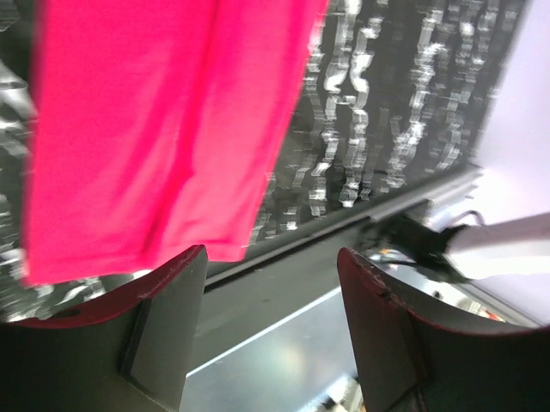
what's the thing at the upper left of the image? It's a bright pink piece of folded fabric, possibly a garment.
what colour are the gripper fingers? black or dark grey
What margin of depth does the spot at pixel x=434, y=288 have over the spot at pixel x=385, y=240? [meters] 0.269
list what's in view folded cloth, patterned surface, gripper fingers, blurry white and black object
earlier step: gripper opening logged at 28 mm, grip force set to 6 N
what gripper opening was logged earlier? 28 mm
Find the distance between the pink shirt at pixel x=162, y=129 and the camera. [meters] 0.273
